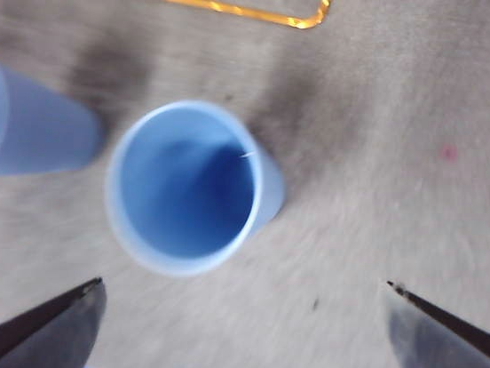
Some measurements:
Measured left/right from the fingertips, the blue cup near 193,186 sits forty millimetres left.
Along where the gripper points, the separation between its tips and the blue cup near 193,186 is one hundred fifty-nine millimetres.
